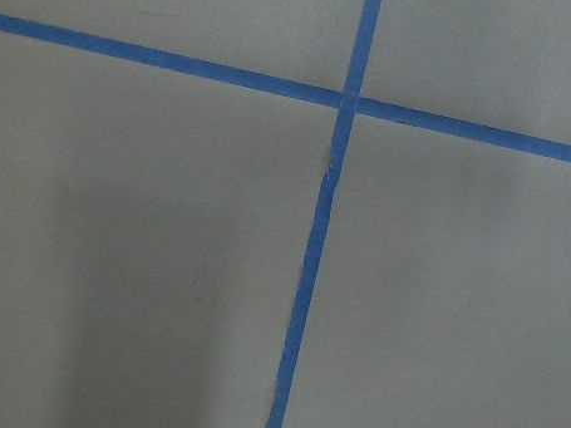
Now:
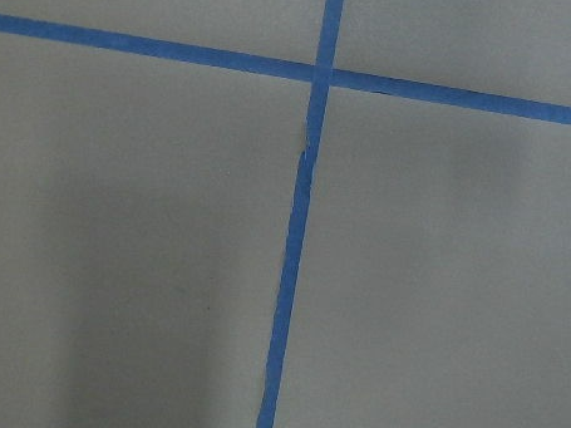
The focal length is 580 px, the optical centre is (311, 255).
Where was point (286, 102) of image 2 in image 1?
[313, 125]
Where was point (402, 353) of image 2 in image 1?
[408, 373]
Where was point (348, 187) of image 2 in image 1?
[366, 210]
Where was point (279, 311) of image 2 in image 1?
[292, 325]
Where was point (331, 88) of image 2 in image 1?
[357, 115]
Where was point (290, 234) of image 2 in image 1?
[308, 251]
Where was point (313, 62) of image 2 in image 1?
[341, 89]
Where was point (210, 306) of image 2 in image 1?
[226, 316]
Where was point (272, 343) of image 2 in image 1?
[284, 355]
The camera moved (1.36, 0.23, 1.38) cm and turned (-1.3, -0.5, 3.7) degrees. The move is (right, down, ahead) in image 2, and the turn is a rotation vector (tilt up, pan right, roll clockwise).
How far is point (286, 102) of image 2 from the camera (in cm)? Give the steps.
In image 1: (313, 125)
Lens distortion: small
Corrected for the turn = (313, 125) rotated by (1.3, 0.5, -3.7) degrees = (309, 111)
Disparity in x = 309 - 286 = 23 px
Pixels from centre = 309 - 311 = -2 px
Depth = (focal length × move right - pixels from centre × move ahead) / disparity = (580 × 1.36 - (-2) × 1.38) / 23 = (788.8 - (-2.76)) / 23 = 791.56 / 23 = 34.4 cm
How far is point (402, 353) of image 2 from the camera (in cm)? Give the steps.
In image 1: (408, 373)
Lens distortion: small
Corrected for the turn = (408, 373) rotated by (1.3, 0.5, -3.7) degrees = (420, 353)
Disparity in x = 420 - 402 = 18 px
Pixels from centre = 420 - 311 = 109 px
Depth = (focal length × move right - pixels from centre × move ahead) / disparity = (580 × 1.36 - 109 × 1.38) / 18 = (788.8 - 150.42) / 18 = 638.38 / 18 = 35.5 cm
